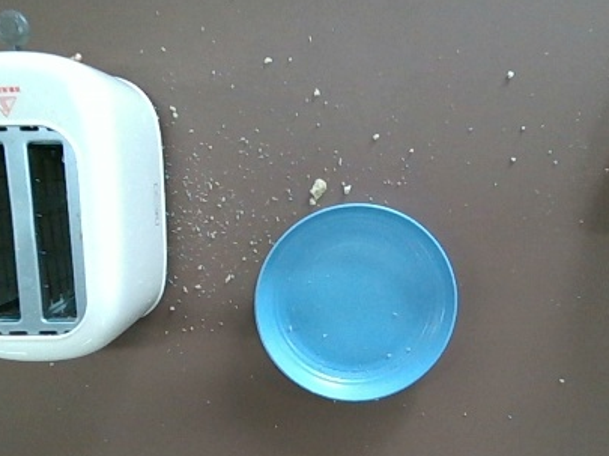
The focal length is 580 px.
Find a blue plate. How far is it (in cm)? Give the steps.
Position in the image: (357, 297)
Edge pixels: (256, 303), (456, 303)
Size in the image = 456 − 256 = 200 px
Actual size ≈ 19.5 cm
Distance = focal length × actual size ÷ size in the image = 580 × 19.5 ÷ 200 = 56.5 cm
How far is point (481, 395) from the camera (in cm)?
61.5
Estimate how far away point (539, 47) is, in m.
0.550
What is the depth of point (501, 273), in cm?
59.1
